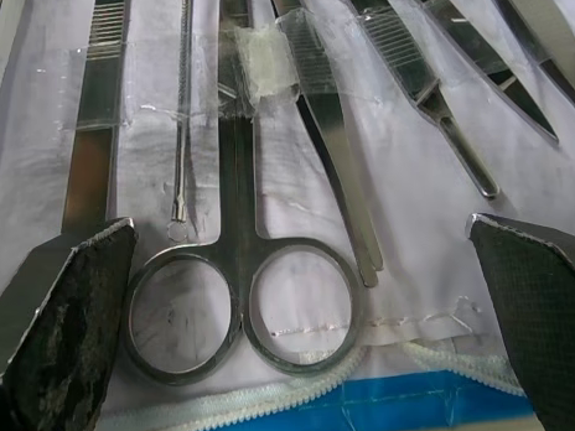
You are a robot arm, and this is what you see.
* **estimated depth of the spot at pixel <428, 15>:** 13.9 cm
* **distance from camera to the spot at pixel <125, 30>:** 13.2 cm
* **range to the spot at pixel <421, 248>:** 10.3 cm
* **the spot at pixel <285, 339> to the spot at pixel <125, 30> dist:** 9.6 cm
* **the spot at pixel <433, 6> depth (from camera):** 14.1 cm
